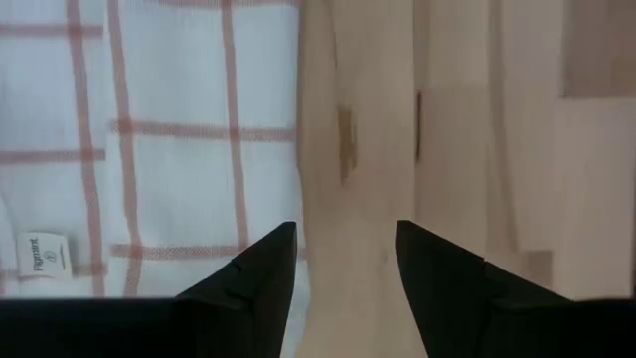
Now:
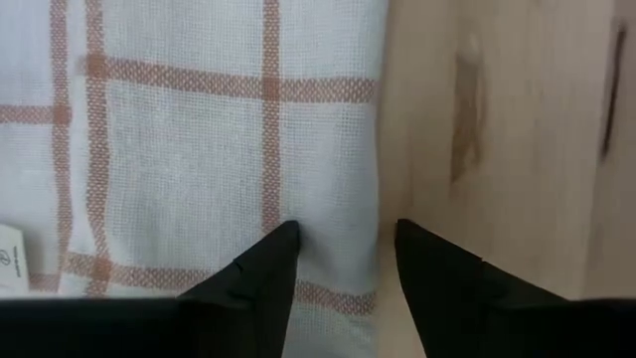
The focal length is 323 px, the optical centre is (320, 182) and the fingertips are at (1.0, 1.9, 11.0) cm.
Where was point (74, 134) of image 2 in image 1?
[109, 168]
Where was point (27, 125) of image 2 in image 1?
[62, 163]
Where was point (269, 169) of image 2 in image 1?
[238, 184]
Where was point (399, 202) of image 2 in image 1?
[313, 199]
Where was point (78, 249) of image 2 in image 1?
[119, 240]
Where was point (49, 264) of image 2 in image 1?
[83, 257]
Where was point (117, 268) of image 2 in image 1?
[147, 249]
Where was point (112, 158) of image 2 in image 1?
[139, 183]
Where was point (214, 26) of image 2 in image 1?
[197, 97]
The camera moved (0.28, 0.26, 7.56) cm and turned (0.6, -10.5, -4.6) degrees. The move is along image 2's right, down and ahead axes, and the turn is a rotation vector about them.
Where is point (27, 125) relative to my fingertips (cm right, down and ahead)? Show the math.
Same point in image 1: (62, 163)
Lens distortion: small
Without the rotation = (62, 163) rotated by (-0.6, 10.5, 4.6) degrees = (149, 152)
Disparity in x = 149 - 27 = 122 px
Pixels from centre = 149 - 320 = -171 px
Depth = (focal length * move right - pixels from centre * move ahead) / disparity = (323 * 0.28 - (-171) * 7.56) / 122 = (90.44 - (-1292.76)) / 122 = 1383.2 / 122 = 11.3 cm
Right of the camera = (x - centre x) * depth / focal length = (27 - 320) * 11.3 / 323 = -10.3 cm
Down from the camera = (y - centre y) * depth / focal length = (125 - 182) * 11.3 / 323 = -2.0 cm
From the fingertips = (right, down, depth) - fingertips = (-10.3, -2.0, 11.3) - (1.0, 1.9, 11.0) = (-11.3, -3.9, 0.3) cm
Would closing now pinch that exact spot? no
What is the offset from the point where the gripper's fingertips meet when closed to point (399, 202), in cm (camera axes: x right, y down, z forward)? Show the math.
Same point in image 1: (313, 199)
Lens distortion: small, but the shift is too small to rely on once the turn is undone
Depth by eye ~ 10.8 cm
Right of the camera = (x - centre x) * depth / focal length = (399 - 320) * 10.8 / 323 = 2.6 cm
Down from the camera = (y - centre y) * depth / focal length = (202 - 182) * 10.8 / 323 = 0.7 cm
From the fingertips = (right, down, depth) - fingertips = (2.6, 0.7, 10.8) - (1.0, 1.9, 11.0) = (1.6, -1.2, -0.2) cm
Would closing now pinch that exact spot? maybe
